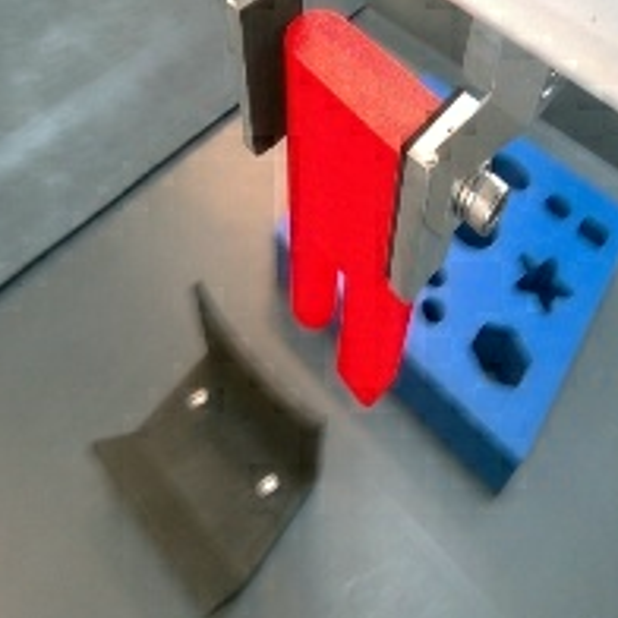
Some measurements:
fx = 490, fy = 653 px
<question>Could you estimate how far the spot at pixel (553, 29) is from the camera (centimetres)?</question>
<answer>about 6.8 centimetres</answer>
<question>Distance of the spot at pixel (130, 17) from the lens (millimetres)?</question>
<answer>about 487 millimetres</answer>
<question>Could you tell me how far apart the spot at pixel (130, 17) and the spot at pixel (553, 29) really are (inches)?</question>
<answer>about 20.0 inches</answer>
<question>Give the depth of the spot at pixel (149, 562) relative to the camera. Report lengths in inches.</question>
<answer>about 13.3 inches</answer>
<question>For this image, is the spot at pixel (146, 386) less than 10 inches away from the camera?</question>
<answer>nope</answer>
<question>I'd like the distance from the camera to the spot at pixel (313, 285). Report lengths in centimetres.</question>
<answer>about 18.6 centimetres</answer>
